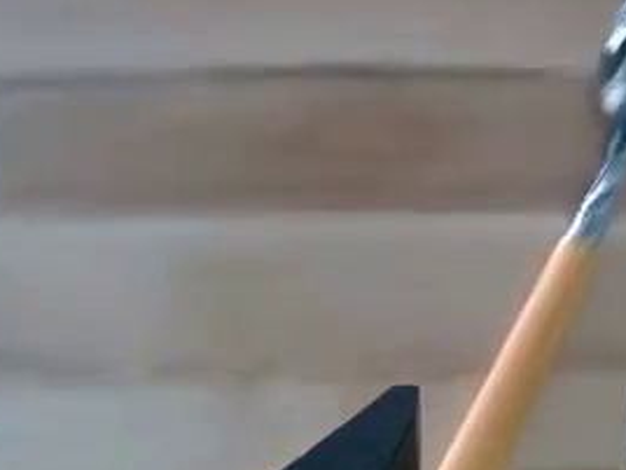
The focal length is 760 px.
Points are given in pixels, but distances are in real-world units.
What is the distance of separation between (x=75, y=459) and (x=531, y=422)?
145 millimetres

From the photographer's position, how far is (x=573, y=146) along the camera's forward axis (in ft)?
0.77

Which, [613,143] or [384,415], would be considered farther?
[613,143]

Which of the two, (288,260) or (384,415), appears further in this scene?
(288,260)

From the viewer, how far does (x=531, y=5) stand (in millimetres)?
231

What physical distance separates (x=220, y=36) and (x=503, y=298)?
117mm

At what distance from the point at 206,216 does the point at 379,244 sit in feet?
0.17

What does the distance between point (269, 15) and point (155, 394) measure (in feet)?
0.39

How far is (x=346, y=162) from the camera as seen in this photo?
0.24 metres

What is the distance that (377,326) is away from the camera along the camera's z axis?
9.53 inches

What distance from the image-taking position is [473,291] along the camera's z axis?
0.24m

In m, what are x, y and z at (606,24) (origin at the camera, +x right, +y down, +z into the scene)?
(0.093, -0.067, 0.231)

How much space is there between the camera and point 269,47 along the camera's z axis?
0.23 metres

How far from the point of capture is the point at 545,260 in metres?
0.24

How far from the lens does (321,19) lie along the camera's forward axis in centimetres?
23.2

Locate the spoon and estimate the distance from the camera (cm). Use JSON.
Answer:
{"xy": [603, 213], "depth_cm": 23.7}

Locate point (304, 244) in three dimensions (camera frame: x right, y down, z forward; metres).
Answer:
(-0.001, 0.003, 0.239)
